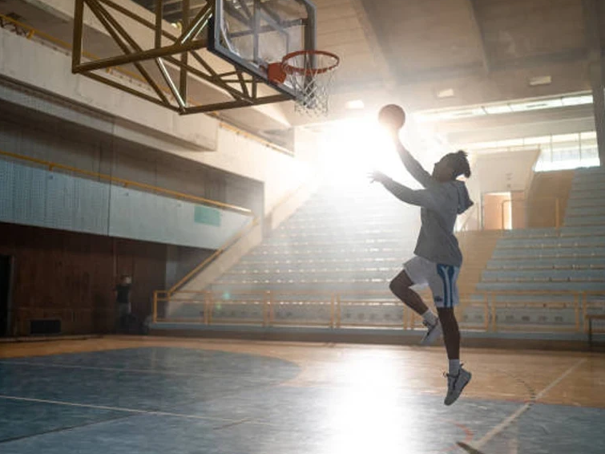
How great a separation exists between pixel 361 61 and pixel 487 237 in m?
7.79

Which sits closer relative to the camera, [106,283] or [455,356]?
[455,356]

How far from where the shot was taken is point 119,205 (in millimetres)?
16169

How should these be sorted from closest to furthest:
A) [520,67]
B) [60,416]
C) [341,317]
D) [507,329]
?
[60,416]
[507,329]
[341,317]
[520,67]

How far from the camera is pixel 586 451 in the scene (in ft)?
11.7

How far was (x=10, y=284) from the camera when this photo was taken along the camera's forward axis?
50.0 feet

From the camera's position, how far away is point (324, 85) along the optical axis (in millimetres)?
10952

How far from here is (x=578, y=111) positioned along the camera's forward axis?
84.9 feet

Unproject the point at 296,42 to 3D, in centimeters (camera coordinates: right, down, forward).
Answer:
(-10, -284, 973)

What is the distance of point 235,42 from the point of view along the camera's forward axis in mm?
8377

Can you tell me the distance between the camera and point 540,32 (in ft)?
64.9

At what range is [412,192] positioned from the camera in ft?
15.4

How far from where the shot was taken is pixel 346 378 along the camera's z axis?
7398 mm

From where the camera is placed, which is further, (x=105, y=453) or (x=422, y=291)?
(x=422, y=291)

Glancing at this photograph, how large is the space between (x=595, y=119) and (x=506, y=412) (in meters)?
18.4

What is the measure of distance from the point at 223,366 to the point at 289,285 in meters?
9.81

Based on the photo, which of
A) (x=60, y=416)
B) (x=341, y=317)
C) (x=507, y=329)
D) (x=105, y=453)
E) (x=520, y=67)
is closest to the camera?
(x=105, y=453)

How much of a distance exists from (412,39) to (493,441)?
61.1 feet

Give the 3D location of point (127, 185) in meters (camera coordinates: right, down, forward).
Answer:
(-4.84, -1.14, 17.49)

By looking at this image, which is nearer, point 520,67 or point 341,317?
point 341,317

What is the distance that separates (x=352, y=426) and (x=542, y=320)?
10840 mm

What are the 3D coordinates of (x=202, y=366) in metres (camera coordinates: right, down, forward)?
(-1.33, 1.86, 8.40)

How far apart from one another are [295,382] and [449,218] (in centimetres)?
300
